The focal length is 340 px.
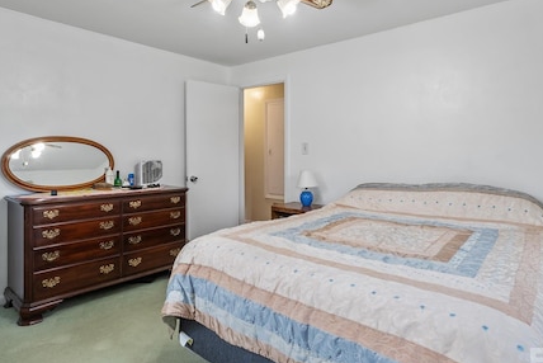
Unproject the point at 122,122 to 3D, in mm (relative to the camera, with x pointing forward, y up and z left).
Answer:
(3502, 640, 1602)

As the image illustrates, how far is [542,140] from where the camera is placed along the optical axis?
2652 mm

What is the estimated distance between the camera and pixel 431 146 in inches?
124

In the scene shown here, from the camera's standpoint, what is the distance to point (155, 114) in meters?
3.79

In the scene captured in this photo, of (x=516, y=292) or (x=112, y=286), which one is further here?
(x=112, y=286)

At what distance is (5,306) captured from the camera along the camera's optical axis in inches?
110

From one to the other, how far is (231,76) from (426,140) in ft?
9.02

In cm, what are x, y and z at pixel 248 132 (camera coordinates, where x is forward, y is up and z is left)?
(594, 89, 43)

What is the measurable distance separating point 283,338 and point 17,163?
2733 millimetres

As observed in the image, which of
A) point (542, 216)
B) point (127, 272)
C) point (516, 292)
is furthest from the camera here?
point (127, 272)

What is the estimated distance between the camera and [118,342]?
7.62 ft

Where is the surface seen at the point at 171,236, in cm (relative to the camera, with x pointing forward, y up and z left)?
(344, -55, 102)

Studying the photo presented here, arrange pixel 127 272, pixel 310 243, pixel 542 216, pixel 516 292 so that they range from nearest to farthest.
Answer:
pixel 516 292, pixel 310 243, pixel 542 216, pixel 127 272

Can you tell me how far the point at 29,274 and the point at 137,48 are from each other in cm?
243

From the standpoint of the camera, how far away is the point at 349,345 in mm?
1252

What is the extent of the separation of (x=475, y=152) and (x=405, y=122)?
64 centimetres

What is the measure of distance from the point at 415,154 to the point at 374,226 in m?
1.23

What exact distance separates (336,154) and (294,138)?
57 cm

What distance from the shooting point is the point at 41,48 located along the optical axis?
287 cm

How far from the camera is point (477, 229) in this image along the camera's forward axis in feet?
7.64

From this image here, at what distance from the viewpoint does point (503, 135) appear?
9.20 ft

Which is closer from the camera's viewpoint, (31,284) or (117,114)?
(31,284)

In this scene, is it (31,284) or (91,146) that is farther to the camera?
(91,146)
